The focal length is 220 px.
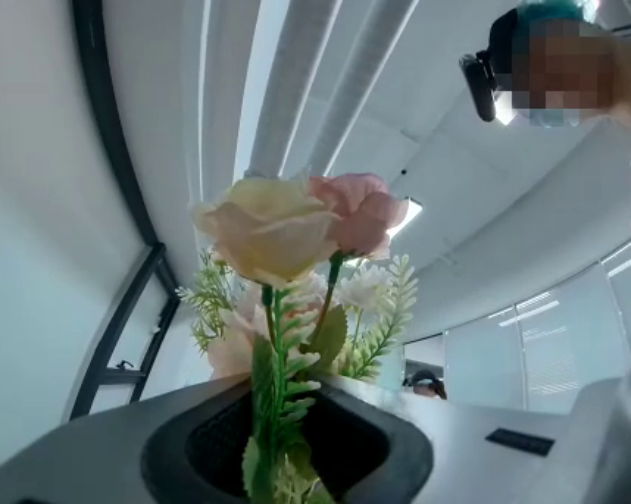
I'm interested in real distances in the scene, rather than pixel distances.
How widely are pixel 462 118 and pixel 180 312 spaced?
3352 mm

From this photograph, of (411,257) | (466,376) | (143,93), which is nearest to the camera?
(143,93)

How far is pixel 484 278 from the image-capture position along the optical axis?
2785 mm

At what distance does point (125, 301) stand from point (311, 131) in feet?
6.785

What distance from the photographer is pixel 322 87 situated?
1.663m

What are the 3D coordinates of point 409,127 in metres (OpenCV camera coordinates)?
(0.909, -1.178, 1.918)

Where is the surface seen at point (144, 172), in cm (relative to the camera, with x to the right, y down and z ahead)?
(-74.2, -37.0, 78.3)

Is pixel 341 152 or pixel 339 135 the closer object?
pixel 339 135

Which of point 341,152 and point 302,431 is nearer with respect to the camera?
point 302,431

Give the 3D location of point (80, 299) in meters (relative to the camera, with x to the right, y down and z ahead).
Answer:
(-1.067, 0.205, 0.662)

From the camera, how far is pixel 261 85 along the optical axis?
841mm

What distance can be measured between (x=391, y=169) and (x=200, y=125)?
81.99 inches

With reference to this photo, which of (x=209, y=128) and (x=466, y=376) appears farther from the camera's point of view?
(x=466, y=376)

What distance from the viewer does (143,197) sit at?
35.88 inches

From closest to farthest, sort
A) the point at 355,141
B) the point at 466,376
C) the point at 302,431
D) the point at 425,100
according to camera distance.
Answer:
the point at 302,431, the point at 425,100, the point at 355,141, the point at 466,376

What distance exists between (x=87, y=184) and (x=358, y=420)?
108.1 cm

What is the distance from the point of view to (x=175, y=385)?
5.129 ft

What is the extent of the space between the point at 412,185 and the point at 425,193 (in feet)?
0.682

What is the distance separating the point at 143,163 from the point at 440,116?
2.303 metres

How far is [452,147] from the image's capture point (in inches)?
81.65

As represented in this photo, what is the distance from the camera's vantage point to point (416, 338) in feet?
11.990

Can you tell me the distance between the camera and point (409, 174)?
2.437m

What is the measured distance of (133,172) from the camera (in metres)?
0.781
